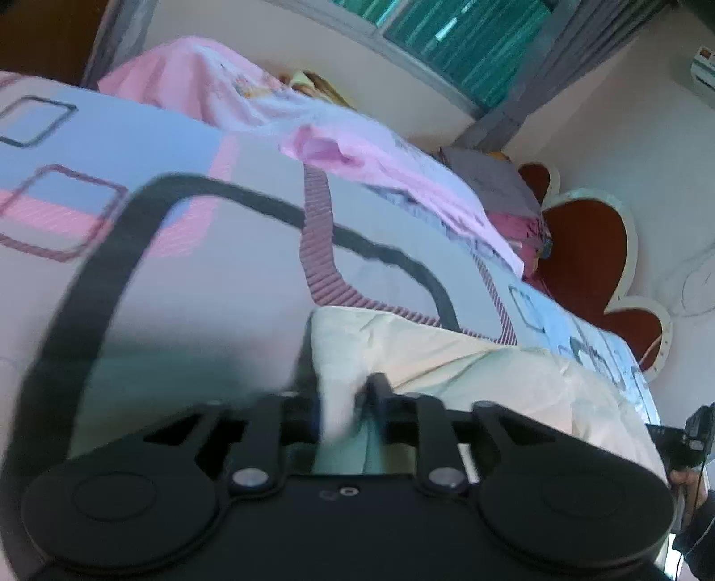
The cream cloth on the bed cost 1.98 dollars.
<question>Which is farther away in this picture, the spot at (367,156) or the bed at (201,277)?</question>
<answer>spot at (367,156)</answer>
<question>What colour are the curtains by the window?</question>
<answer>The curtains are grey.</answer>
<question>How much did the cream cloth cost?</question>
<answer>The cream cloth cost 1.98 dollars.</answer>
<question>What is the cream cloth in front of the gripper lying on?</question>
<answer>The bed</answer>
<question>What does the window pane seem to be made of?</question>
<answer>Glass</answer>
